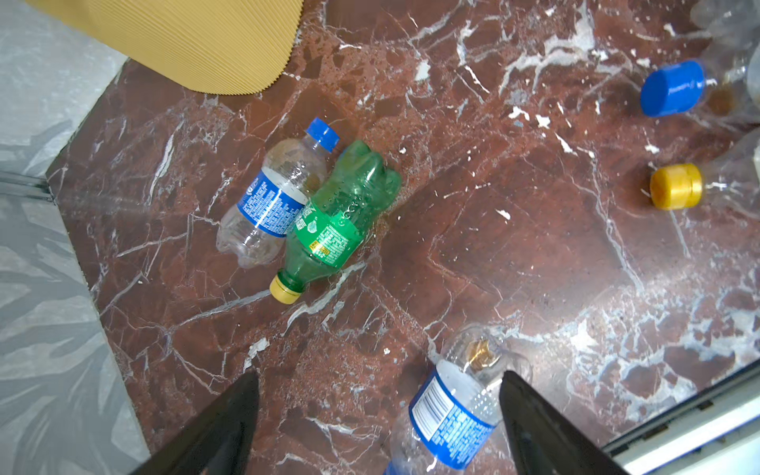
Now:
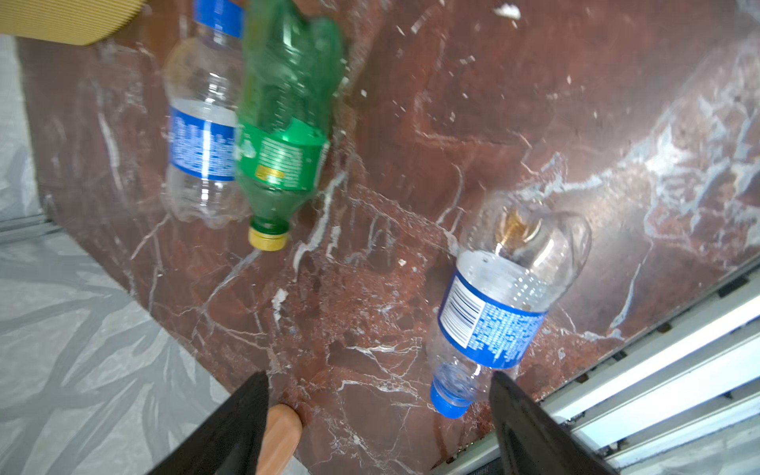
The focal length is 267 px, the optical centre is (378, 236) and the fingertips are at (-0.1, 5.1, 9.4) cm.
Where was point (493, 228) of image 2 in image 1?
[466, 348]
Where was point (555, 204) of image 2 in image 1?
[512, 346]
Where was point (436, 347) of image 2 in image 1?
[400, 436]
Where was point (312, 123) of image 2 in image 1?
[361, 226]
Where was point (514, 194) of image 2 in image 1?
[486, 328]
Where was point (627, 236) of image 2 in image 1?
[555, 386]
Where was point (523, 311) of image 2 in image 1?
[479, 419]
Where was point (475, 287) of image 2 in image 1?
[448, 389]
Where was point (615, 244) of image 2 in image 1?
[546, 390]
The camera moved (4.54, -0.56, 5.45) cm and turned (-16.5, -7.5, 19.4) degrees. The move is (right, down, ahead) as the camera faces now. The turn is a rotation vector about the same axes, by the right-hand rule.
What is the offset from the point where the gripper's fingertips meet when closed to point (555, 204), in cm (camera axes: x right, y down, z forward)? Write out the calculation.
In image 1: (512, 346)
Lens distortion: small, but non-square pixels can throw off triangulation
Depth ≈ 16.9 cm
Right of the camera = (x − centre x) × depth ÷ focal length = (555 − 378) × 16.9 ÷ 267 = 11.2 cm
Down from the camera = (y − centre y) × depth ÷ focal length = (204 − 236) × 16.9 ÷ 267 = -2.0 cm
From the fingertips = (right, down, depth) − fingertips = (11.2, -2.0, 16.9) − (-0.1, 5.1, 9.4) = (11.3, -7.1, 7.5) cm
Between the fingers? no
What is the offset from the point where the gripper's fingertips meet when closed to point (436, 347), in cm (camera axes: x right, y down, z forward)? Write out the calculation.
In image 1: (400, 436)
Lens distortion: small, but non-square pixels can throw off triangulation
Depth ≈ 17.9 cm
Right of the camera ≈ 3.9 cm
Down from the camera ≈ 7.0 cm
From the fingertips = (right, down, depth) − fingertips = (3.9, 7.0, 17.9) − (-0.1, 5.1, 9.4) = (4.0, 1.9, 8.5) cm
Between the fingers? no
